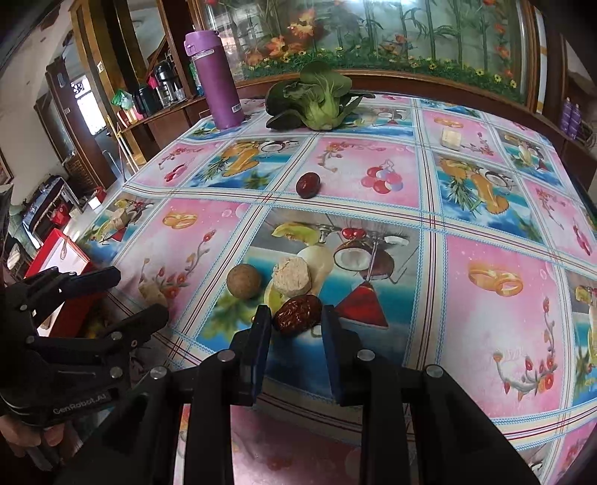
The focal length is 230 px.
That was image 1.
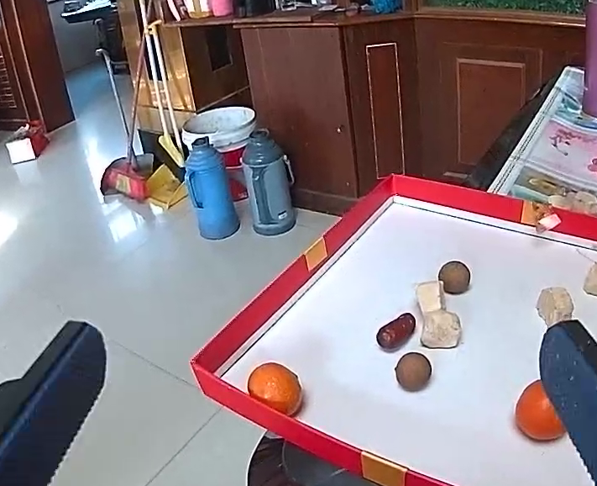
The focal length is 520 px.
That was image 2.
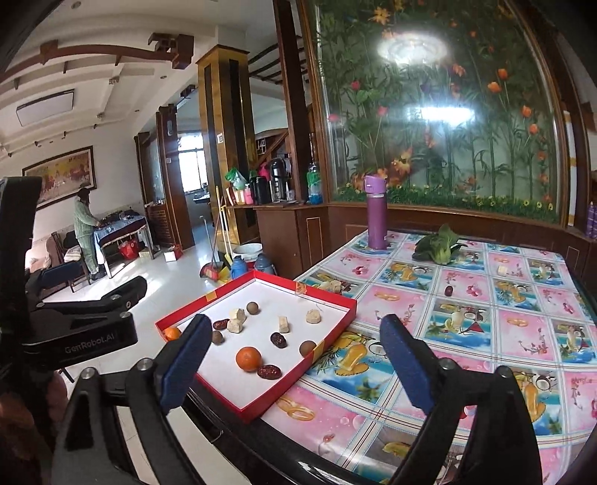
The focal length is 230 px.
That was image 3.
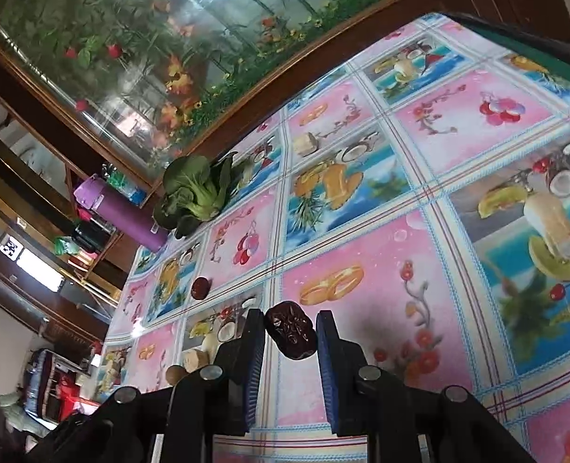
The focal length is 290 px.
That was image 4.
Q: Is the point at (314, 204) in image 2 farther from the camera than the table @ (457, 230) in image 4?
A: Yes
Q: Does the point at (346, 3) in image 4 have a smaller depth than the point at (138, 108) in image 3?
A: Yes
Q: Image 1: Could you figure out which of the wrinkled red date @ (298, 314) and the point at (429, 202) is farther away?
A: The point at (429, 202)
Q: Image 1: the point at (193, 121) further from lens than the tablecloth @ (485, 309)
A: Yes
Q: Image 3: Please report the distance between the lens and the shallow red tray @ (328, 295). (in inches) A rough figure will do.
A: 16 inches
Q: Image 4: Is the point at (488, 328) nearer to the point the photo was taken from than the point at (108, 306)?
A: Yes
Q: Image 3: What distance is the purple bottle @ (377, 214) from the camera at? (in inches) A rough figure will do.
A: 25 inches
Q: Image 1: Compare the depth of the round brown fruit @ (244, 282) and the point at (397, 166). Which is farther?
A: The point at (397, 166)
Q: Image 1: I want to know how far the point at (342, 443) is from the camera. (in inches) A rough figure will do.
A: 3 inches
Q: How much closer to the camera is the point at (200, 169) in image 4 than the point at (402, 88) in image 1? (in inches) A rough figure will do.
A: 14 inches
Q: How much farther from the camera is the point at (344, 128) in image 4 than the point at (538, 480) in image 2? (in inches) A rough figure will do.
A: 4 inches
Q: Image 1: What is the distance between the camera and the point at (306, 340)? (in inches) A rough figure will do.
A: 5 inches
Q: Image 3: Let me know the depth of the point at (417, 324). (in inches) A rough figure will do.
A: 13 inches
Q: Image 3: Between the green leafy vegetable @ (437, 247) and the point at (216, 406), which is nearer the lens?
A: The point at (216, 406)
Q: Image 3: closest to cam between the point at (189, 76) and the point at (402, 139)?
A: The point at (402, 139)
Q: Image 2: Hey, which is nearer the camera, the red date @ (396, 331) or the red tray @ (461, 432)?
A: The red tray
